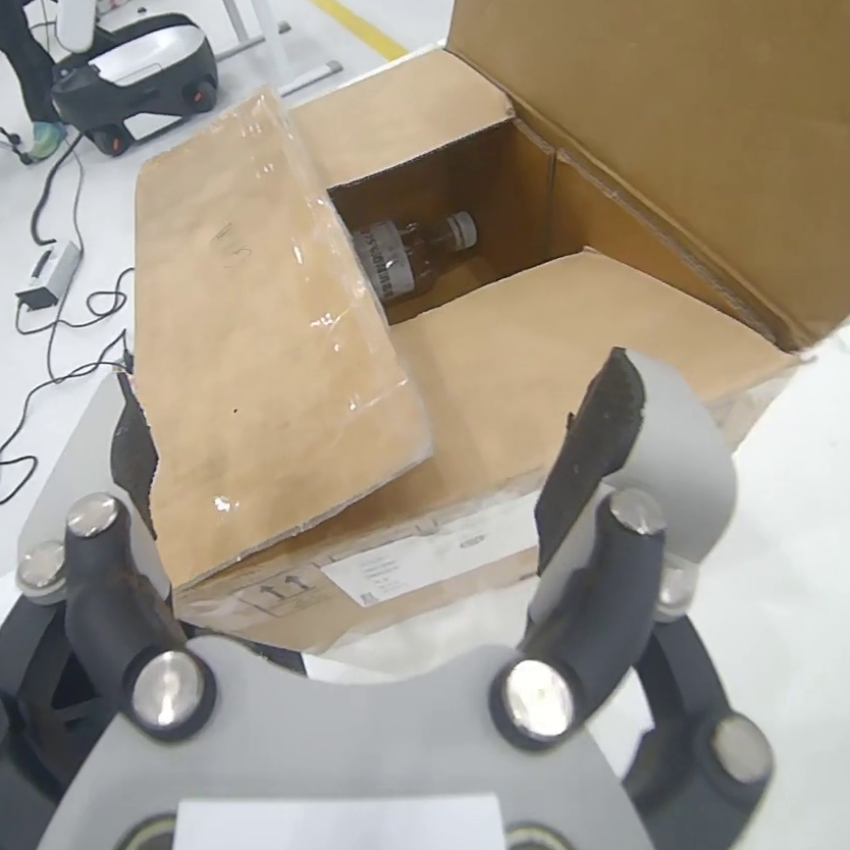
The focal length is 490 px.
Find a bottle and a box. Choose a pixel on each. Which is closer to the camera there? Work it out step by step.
Bottle: pixel (403, 261), depth ≈ 38.6 cm
Box: pixel (720, 77), depth ≈ 17.6 cm
Comparison: 17.6 < 38.6
Closer to the camera: box
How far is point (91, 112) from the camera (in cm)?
196.5
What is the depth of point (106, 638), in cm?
6.4
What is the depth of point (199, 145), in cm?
33.3
